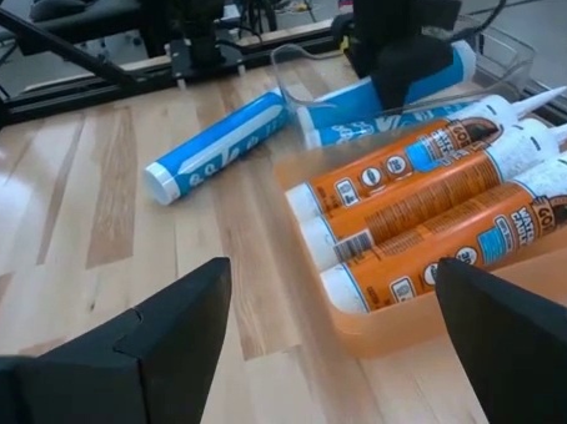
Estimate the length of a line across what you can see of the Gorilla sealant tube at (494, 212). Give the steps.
True span ≈ 4.5 cm
Opposite edges: (484, 192), (513, 250)
Span in the image = √((513 − 484)² + (250 − 192)²) = 65 px
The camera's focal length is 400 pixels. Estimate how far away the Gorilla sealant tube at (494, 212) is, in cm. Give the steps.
Depth = focal length × true span / span in the image = 400 × 4.5 / 65 = 27.7 cm
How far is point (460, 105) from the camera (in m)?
0.393
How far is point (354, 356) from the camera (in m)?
0.284
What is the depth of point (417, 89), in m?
0.395
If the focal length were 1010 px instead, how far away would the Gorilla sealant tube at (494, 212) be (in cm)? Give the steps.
Depth = focal length × true span / span in the image = 1010 × 4.5 / 65 = 69.9 cm
